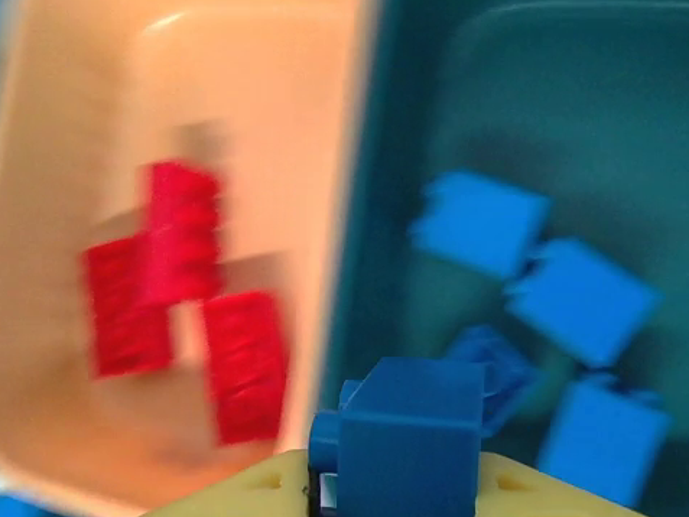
Now find how far point <523, 25> is from point <506, 162>.
A. 60 mm
B. 121 mm
C. 30 mm
D. 15 mm

A.

What's the straight distance from point <267, 392> over to point <249, 363>?
A. 150 mm
B. 15 mm
C. 70 mm
D. 32 mm

B.

i need the depth for point <90, 20>
A. 186 mm
B. 123 mm
C. 280 mm
D. 421 mm

C.

Estimate, in the real 3D scene, the distance from point <90, 20> to point <408, 123>.
A. 164 mm
B. 95 mm

A.

What's the depth of point <630, 49> in this frame?
A. 404 mm
B. 127 mm
C. 227 mm

C.

How far from the camera would you say point <267, 392> is?
A. 90 mm
B. 408 mm
C. 247 mm
D. 149 mm

C.

Estimate depth: point <249, 363>.
A. 933 mm
B. 483 mm
C. 130 mm
D. 250 mm

D.

